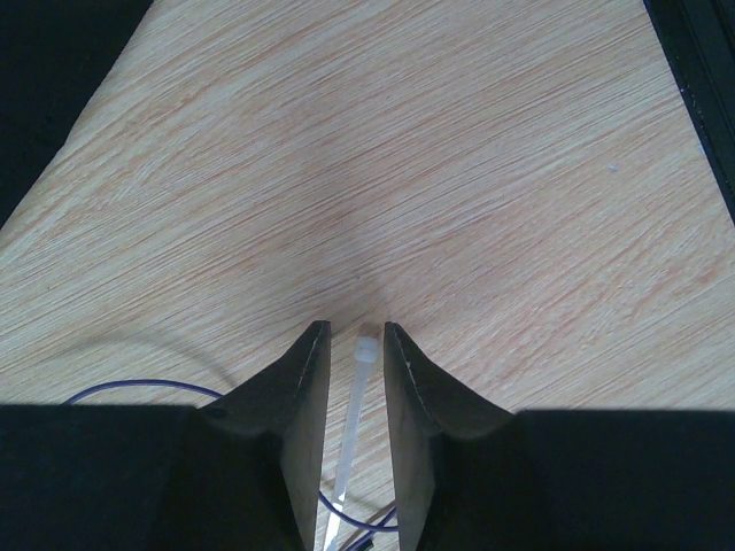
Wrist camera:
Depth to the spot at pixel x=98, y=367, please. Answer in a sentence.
In this image, the depth of the spot at pixel x=98, y=367 is roughly 6.0 in.
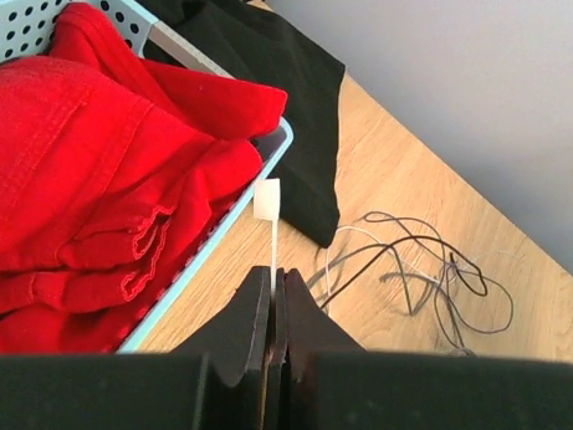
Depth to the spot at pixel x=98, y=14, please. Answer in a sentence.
In this image, the depth of the spot at pixel x=98, y=14 is roughly 14.3 in.
